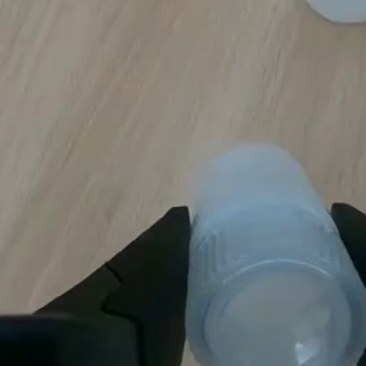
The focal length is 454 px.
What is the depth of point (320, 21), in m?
0.140
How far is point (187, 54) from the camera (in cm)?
14.3
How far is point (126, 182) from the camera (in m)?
0.140
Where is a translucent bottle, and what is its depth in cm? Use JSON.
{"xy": [270, 285], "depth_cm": 7.7}
